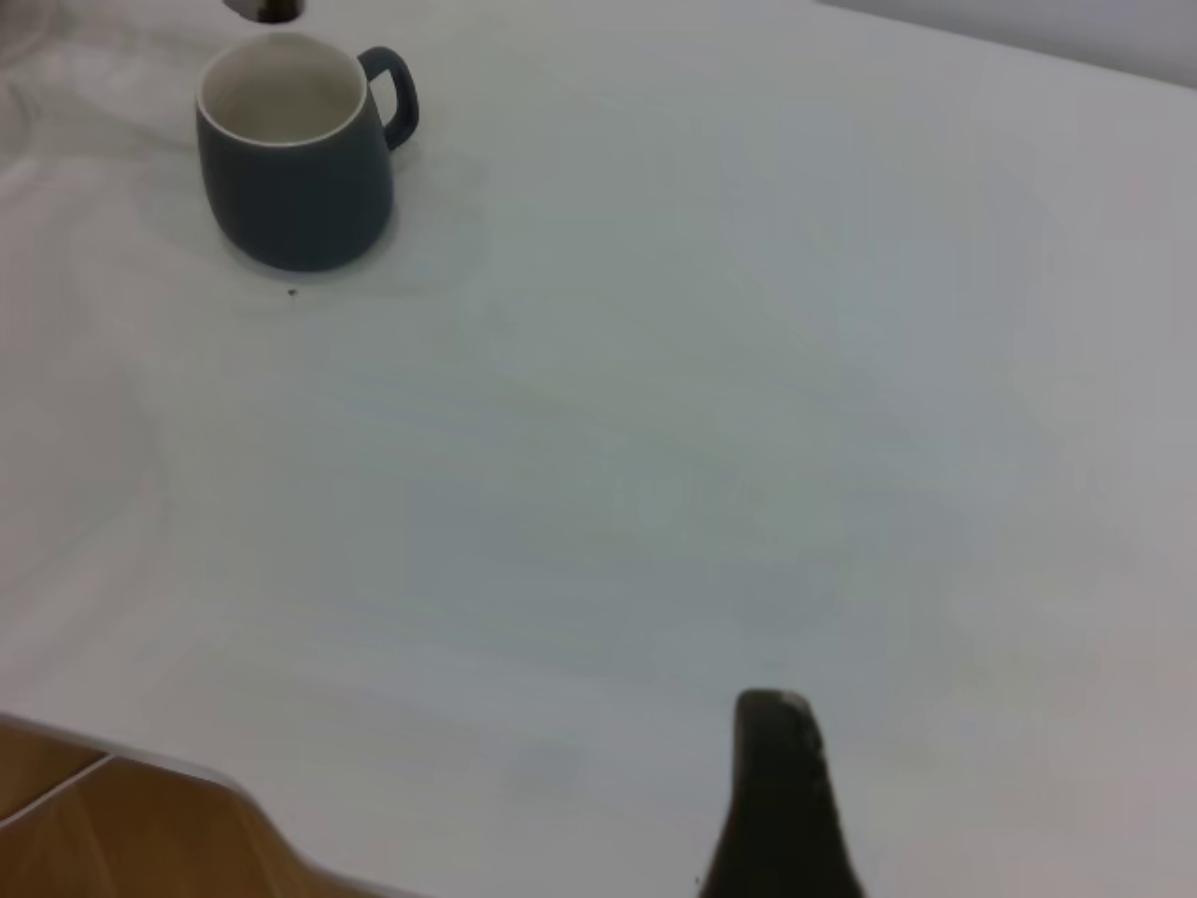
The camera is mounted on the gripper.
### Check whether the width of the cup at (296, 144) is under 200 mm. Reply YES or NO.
YES.

